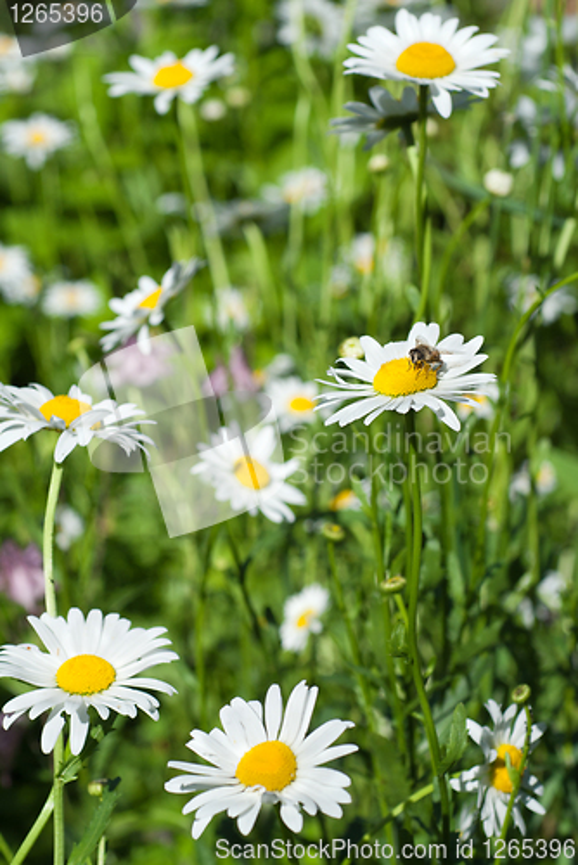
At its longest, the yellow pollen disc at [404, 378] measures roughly 2cm.
